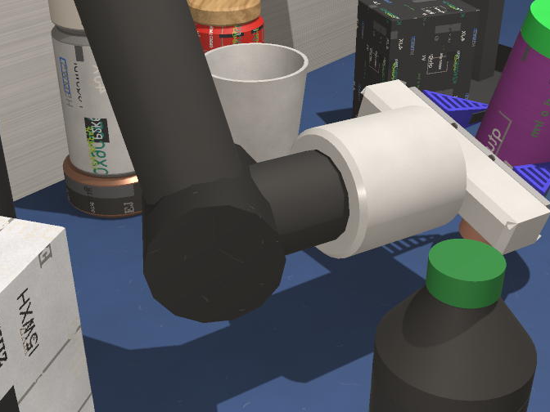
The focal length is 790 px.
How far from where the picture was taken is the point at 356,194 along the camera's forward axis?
40.9 centimetres

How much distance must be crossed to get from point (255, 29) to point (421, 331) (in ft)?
1.299

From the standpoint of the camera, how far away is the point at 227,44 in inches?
25.51

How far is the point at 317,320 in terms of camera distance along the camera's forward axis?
0.509 m

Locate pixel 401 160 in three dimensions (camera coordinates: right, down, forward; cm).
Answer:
(6.7, -2.4, 42.1)

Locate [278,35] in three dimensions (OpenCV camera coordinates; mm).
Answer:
(6, -272, 1266)

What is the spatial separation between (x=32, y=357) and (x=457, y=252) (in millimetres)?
168

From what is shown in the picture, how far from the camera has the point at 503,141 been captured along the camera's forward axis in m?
0.495

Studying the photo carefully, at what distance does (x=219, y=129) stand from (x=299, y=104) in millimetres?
228

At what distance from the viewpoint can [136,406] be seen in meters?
0.443

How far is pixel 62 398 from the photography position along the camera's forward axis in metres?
0.302

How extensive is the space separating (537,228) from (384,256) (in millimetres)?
145

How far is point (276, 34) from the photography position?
1261 mm

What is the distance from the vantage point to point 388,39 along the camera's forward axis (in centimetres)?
65.9
